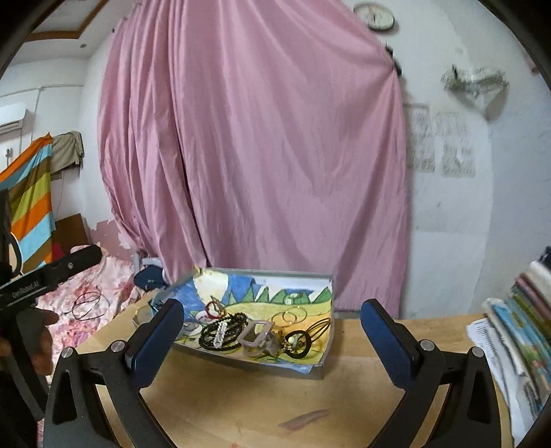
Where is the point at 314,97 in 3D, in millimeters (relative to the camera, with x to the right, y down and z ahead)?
(161, -536, 652)

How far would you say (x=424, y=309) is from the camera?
820 mm

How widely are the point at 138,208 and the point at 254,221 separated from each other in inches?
29.10

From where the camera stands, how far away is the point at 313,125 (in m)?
0.696

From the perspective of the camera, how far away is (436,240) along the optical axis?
0.723m

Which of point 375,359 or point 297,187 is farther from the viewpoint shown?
point 297,187

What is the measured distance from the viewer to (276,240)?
0.932 metres

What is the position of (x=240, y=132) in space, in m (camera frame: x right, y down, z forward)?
(-0.141, -0.474, 0.845)

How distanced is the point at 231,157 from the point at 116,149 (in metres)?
0.964

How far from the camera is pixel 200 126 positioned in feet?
2.654

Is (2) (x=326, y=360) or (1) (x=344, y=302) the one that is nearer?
(2) (x=326, y=360)

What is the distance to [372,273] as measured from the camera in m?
0.823

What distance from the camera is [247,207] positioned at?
3.115 ft

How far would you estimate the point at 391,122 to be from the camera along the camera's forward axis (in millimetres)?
590

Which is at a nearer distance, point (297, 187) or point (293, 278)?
point (293, 278)

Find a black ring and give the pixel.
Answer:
(299, 341)

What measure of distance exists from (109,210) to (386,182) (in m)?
2.100

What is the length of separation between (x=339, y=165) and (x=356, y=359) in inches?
25.77
